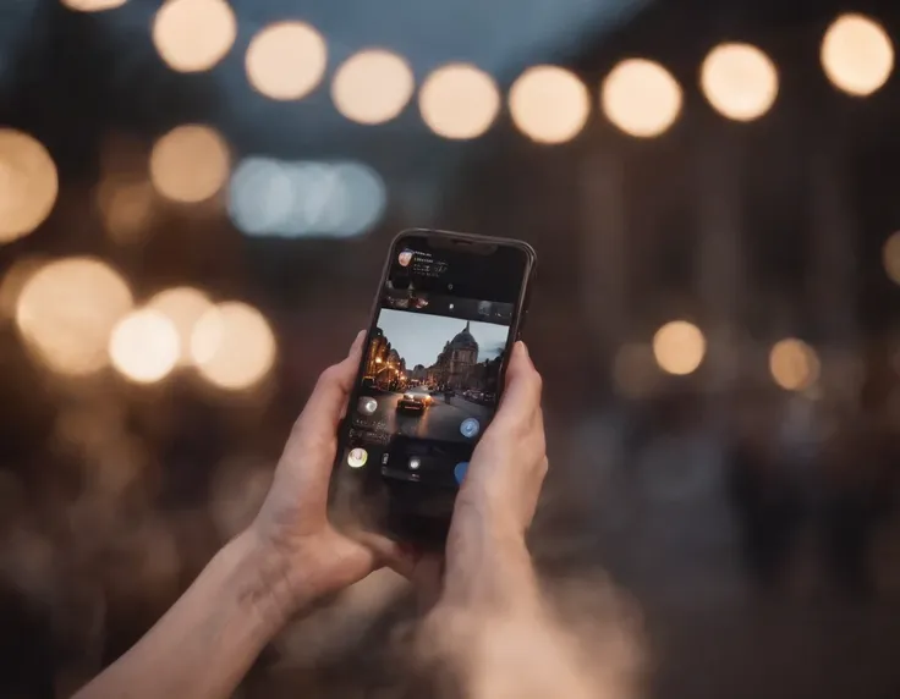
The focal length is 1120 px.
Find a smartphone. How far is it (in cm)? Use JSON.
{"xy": [429, 379], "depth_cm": 48.9}
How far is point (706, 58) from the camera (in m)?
0.539
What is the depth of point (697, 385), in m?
0.516
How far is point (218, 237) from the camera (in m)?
0.526
